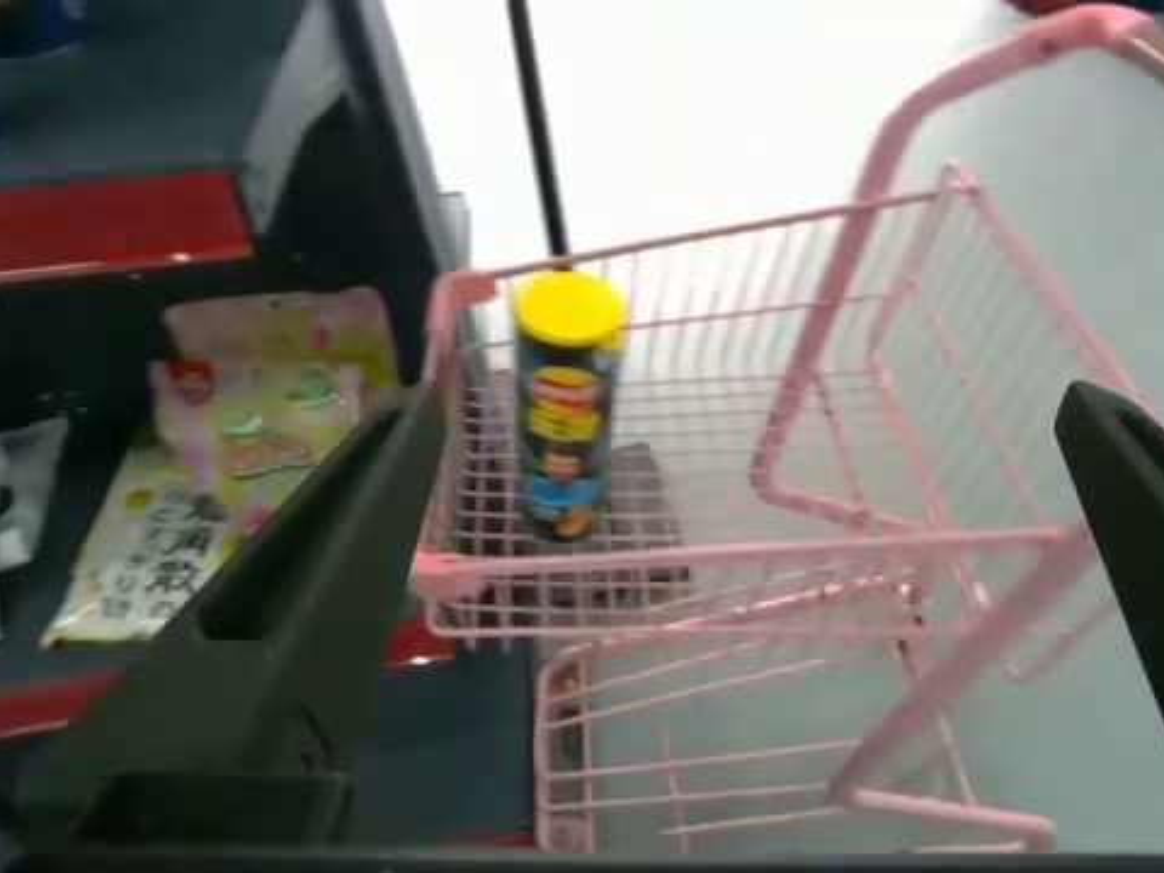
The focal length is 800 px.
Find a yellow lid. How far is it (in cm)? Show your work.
Pixel: (568, 301)
Endpoints: (515, 309), (624, 309)
Size in pixels = 624 − 515 = 109 px
Actual size ≈ 6.6 cm
Depth = focal length × actual size ÷ size in pixels = 800 × 6.6 ÷ 109 = 48.4 cm
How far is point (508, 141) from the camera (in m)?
2.155
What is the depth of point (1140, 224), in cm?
206.6
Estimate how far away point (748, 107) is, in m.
2.478
